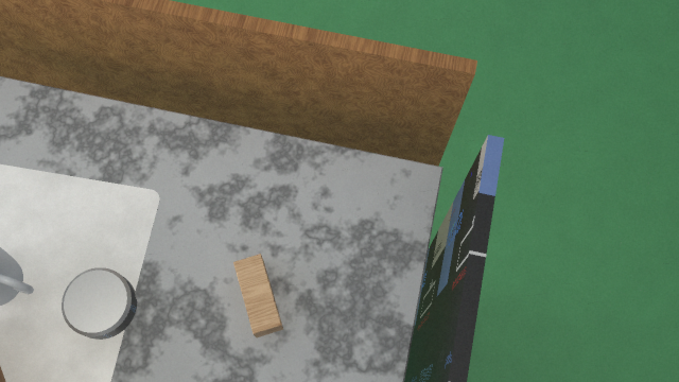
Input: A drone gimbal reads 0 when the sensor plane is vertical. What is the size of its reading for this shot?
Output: Roughly 71 degrees
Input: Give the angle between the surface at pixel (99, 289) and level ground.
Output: Roughly 0 degrees
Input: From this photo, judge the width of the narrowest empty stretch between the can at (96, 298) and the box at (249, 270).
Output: Roughly 0.130 m
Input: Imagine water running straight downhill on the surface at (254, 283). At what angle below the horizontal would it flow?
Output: Roughly 0 degrees
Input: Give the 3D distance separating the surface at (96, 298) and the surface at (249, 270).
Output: Roughly 0.190 m
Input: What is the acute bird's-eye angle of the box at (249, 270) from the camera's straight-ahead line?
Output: Roughly 19 degrees
